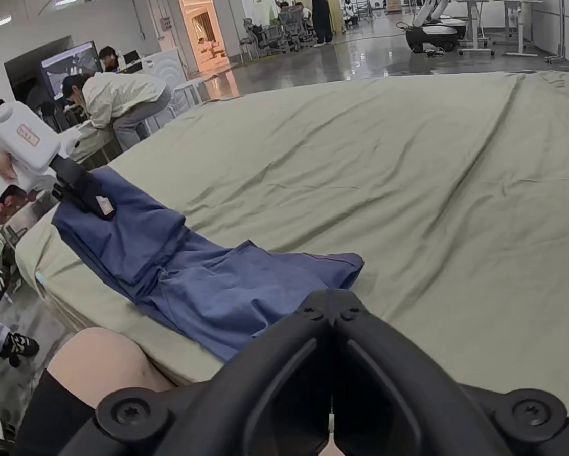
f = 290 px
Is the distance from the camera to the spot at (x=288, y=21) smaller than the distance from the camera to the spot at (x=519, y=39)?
nope
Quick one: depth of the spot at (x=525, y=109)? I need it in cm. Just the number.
52.8
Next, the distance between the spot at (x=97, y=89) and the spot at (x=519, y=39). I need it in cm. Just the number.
430.5
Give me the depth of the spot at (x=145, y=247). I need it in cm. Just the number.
39.5
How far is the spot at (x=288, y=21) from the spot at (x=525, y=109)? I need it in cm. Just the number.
640.7
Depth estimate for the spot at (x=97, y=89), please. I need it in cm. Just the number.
153.4
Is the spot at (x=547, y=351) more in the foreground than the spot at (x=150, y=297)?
yep
